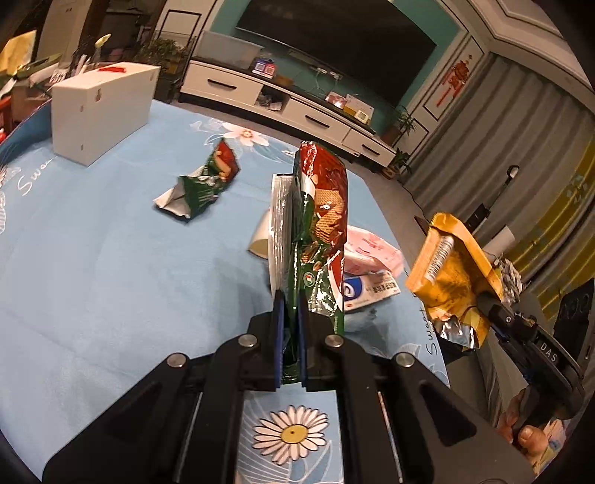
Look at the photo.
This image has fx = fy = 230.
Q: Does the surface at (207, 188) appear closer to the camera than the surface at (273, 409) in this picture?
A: no
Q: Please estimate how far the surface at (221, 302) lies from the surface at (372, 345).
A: about 18.9 cm
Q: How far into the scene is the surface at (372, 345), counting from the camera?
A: about 25.0 cm
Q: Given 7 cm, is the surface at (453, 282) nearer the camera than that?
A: no
